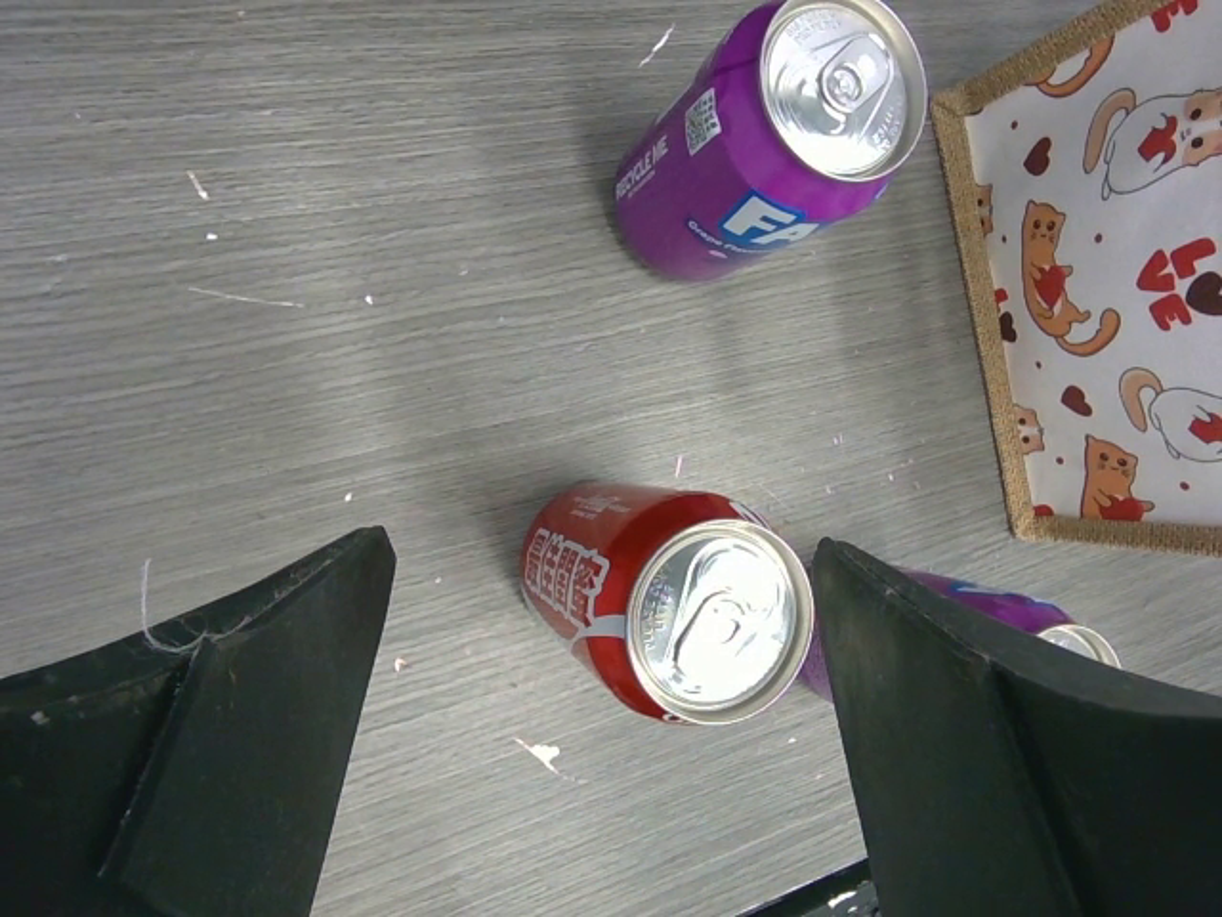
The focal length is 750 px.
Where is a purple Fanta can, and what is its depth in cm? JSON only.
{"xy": [799, 115], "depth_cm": 20.1}
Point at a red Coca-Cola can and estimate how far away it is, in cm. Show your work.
Location: (673, 591)
Edges: (594, 669), (752, 511)
Apparent span = sqrt((752 - 594)^2 + (669 - 511)^2) = 223 px
Physical span: about 5.9 cm
Depth = focal length * physical span / apparent span = 750 * 5.9 / 223 = 19.8 cm
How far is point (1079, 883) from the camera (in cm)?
6.9
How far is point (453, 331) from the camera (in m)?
0.285
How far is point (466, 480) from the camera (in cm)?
28.7
